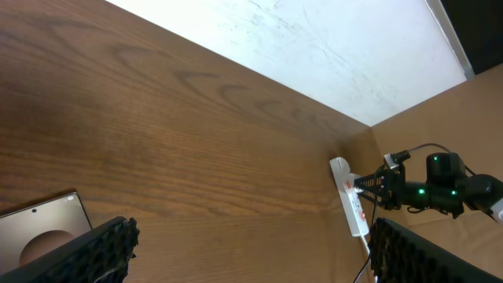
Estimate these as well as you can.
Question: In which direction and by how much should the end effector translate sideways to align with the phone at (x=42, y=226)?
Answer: 20.2cm to the left.

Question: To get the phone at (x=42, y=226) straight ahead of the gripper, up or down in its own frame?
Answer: Down.

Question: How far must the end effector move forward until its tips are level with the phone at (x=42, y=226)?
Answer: Roughly 11.1cm.

